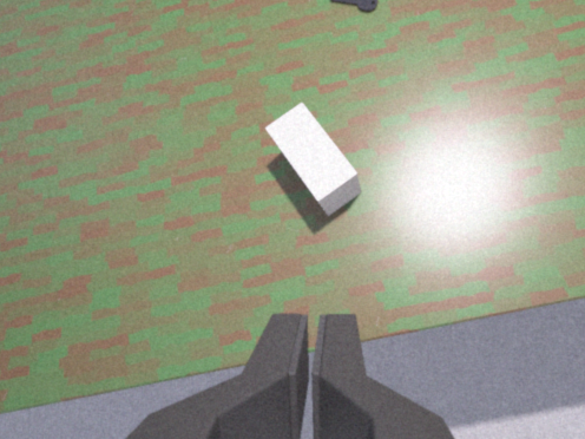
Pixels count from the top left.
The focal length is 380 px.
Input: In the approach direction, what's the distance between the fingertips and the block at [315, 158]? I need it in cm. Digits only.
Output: 20.4
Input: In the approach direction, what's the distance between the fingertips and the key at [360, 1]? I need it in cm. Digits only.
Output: 33.4
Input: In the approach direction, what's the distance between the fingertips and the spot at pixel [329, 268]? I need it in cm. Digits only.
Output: 20.3
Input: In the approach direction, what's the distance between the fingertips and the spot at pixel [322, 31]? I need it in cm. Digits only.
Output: 32.7
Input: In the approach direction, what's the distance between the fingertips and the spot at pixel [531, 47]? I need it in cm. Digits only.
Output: 28.8
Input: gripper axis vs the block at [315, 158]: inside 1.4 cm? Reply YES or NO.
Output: NO
